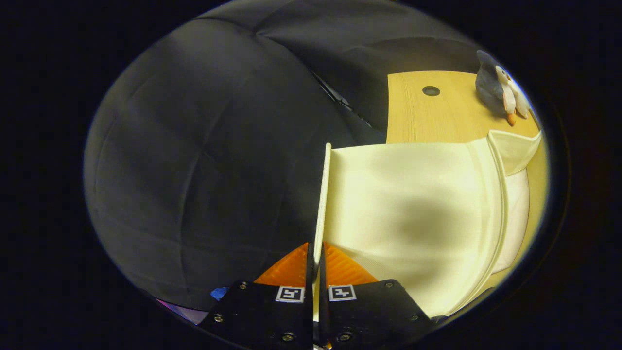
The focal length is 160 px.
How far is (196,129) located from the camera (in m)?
0.356

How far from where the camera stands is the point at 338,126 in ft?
2.585

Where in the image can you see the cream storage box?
(412, 209)

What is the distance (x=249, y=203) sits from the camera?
519mm

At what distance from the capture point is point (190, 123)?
336 mm

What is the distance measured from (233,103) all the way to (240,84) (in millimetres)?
91

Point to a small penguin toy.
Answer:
(501, 87)

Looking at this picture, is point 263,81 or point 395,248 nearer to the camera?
point 395,248

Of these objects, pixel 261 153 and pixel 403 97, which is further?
pixel 261 153

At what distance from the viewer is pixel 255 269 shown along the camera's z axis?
543mm

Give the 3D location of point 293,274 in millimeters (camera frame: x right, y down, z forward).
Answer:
(-16, 73, 91)

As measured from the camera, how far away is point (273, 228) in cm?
59.8

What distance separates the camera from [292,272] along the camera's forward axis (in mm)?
93

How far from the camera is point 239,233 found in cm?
49.5

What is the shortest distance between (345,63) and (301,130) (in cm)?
41.4

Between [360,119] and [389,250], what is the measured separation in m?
0.957

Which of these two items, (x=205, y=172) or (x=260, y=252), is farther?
(x=260, y=252)

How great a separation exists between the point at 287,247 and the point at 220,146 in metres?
0.548

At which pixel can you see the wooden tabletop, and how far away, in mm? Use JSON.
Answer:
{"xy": [427, 116], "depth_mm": 310}

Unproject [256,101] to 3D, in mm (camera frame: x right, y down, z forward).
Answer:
(-214, -329, 476)
